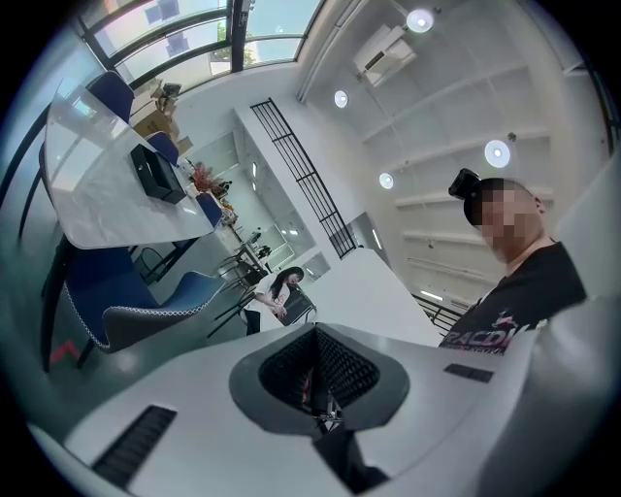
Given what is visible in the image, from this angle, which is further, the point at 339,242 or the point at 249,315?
the point at 339,242

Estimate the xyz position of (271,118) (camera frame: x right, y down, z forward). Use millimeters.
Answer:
(-1211, -3998, 3503)

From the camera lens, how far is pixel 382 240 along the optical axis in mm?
5343

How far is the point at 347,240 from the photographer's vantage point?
5046 millimetres

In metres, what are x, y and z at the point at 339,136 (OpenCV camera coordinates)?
(0.942, -3.883, 4.222)

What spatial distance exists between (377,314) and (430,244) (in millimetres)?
4092

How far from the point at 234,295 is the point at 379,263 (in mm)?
3610

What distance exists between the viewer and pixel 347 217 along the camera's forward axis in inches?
190.05

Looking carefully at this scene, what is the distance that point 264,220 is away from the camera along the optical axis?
17.704ft

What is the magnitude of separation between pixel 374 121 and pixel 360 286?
5101 mm

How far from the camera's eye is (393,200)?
517.6cm

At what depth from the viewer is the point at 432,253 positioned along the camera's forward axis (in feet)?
15.928

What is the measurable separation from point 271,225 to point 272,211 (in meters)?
0.556

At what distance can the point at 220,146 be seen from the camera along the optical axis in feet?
13.088

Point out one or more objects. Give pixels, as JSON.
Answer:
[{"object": "black box", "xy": [156, 172]}]

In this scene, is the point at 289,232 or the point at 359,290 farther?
the point at 289,232

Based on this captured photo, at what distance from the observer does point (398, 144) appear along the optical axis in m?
3.671

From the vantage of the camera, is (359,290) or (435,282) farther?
(435,282)
